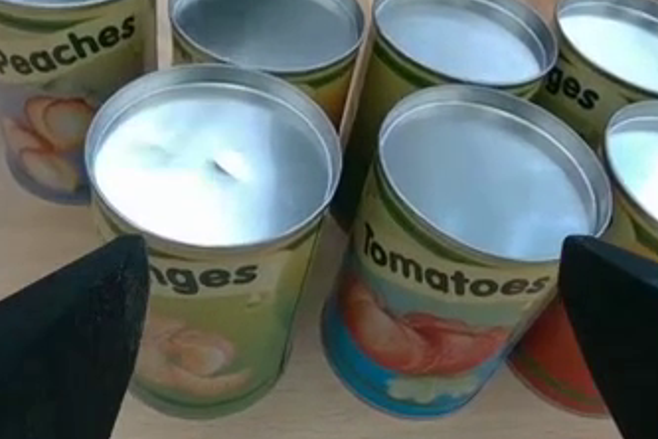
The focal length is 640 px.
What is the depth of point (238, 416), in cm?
22.5
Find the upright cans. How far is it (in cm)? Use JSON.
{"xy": [487, 234], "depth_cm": 17.2}
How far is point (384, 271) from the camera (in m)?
0.194
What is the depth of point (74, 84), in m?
0.239
